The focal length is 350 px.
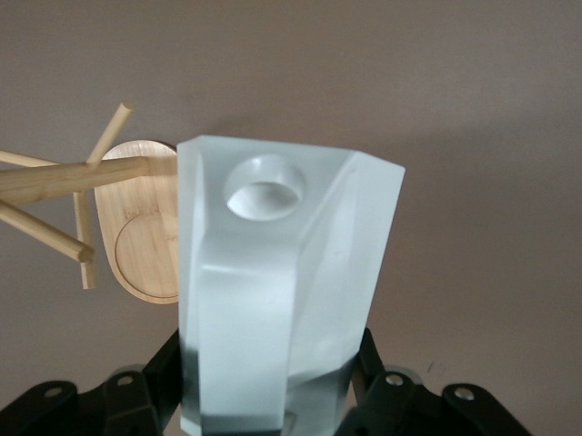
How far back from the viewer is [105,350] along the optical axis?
0.505 meters

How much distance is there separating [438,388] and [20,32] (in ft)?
2.395

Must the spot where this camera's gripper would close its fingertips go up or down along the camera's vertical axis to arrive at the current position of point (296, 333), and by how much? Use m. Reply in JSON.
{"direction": "up", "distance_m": 0.022}

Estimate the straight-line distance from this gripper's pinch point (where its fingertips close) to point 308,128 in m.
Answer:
0.333

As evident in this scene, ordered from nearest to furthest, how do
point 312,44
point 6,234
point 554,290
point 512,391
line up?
1. point 312,44
2. point 6,234
3. point 554,290
4. point 512,391

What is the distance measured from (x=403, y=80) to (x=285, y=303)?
41.5 centimetres

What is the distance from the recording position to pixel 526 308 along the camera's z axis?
19.88 inches

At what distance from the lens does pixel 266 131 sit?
443 millimetres

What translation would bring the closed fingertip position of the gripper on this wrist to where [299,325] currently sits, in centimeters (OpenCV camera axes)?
(1.2, -2.5, -3.7)

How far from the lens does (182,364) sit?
0.133 m

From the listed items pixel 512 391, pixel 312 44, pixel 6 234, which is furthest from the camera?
pixel 512 391

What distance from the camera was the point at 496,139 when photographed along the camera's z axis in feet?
1.482

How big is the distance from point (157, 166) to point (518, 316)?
1.780 feet

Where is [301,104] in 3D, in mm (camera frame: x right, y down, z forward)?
(9, -145, 437)

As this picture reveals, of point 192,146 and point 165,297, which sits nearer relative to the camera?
point 192,146

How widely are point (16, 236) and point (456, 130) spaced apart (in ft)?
1.951

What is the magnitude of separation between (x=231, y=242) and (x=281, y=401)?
2.09 inches

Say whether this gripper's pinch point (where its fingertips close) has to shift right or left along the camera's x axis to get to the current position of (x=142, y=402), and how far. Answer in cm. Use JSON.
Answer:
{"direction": "left", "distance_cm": 3.1}

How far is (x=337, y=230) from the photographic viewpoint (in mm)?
121

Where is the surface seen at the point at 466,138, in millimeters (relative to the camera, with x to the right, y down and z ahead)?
(221, -107, 450)

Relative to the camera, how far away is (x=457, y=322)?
0.508m

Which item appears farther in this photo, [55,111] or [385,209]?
[55,111]

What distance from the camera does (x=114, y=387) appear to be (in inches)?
4.20

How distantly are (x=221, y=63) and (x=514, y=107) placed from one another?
1.216ft

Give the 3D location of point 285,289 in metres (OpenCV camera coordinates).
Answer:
(-0.002, 0.018, 0.094)

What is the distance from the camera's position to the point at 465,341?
1.687 ft
